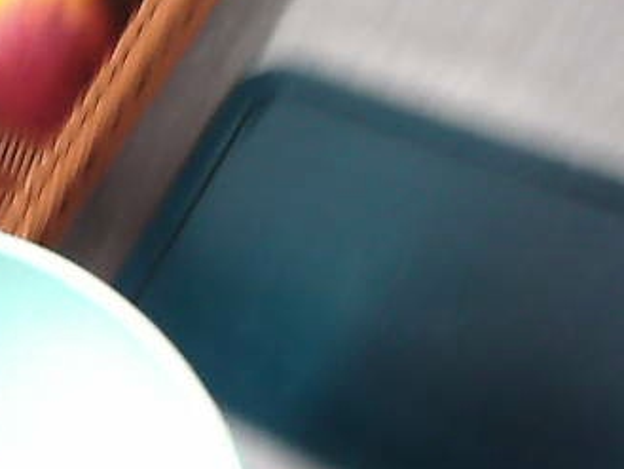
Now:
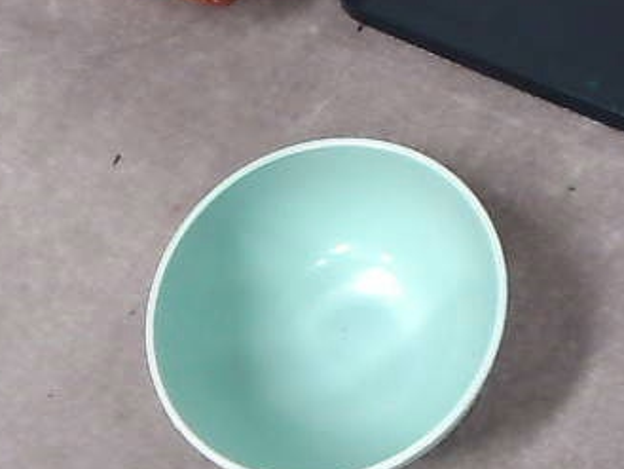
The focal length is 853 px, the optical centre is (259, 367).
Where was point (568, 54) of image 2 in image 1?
[324, 430]
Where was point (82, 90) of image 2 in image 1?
out of view
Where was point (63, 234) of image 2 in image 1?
out of view
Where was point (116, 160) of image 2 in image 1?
out of view
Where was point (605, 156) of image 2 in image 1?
out of view
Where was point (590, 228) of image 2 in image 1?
out of view
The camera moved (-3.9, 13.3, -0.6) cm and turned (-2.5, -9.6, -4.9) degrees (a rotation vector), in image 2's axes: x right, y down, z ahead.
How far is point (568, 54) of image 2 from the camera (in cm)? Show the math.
Same point in image 1: (324, 430)
Lens distortion: small
Corrected for the turn = (324, 430) rotated by (2.5, 9.6, 4.9) degrees = (466, 405)
Parallax in y = 405 − 54 = 351 px
Pixels from centre = 405 − 367 = 38 px
Depth = (focal length × move down − pixels from centre × move ahead) / parallax = (853 × 13.3 − 38 × (-0.6)) / 351 = (11344.9 − (-22.8)) / 351 = 11367.7 / 351 = 32.4 cm
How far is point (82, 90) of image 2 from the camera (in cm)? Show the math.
Same point in image 1: out of view, so can't triangulate
Estimated depth ≈ 40.9 cm
